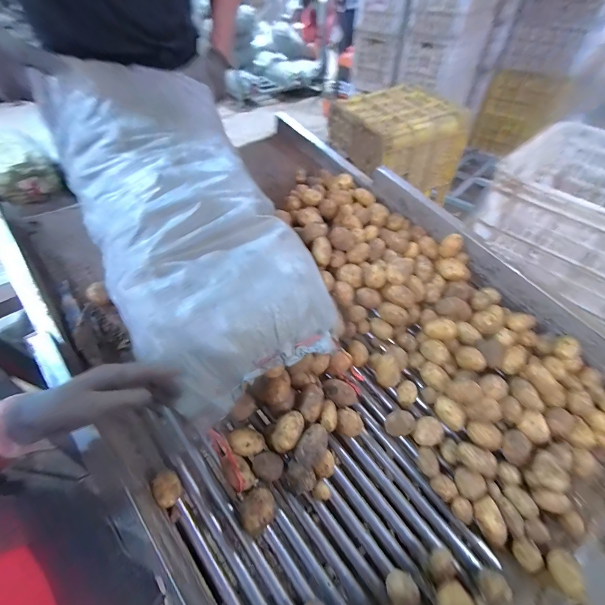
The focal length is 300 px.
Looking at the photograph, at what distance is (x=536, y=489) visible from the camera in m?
0.494

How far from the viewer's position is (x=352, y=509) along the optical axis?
498 mm

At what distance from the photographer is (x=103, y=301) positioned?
22.49 inches

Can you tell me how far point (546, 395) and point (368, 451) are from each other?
336mm

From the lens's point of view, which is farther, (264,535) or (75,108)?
(75,108)

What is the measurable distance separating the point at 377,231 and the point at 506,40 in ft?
7.652

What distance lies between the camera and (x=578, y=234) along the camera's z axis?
0.535 meters

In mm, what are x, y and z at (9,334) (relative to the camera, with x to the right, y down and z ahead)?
(-610, 67, 631)

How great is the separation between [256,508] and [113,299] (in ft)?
1.264

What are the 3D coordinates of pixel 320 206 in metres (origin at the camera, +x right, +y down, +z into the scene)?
(0.045, -0.236, 0.742)

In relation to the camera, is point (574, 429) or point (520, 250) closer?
point (574, 429)

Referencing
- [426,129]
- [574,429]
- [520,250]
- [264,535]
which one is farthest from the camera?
[426,129]

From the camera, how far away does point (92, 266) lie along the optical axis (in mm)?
617

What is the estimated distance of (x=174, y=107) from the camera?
556 mm

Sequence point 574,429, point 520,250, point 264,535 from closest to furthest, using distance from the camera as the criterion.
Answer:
point 264,535
point 574,429
point 520,250

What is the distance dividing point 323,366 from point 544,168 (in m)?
0.760

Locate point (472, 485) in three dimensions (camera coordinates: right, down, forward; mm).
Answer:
(262, 281, 466)

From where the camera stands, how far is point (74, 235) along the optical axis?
0.638 m

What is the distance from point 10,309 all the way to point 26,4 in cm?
55.7

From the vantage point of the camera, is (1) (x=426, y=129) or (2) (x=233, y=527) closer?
(2) (x=233, y=527)

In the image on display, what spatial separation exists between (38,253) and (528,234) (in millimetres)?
990

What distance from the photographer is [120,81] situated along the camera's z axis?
20.79 inches

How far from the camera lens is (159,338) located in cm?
42.5
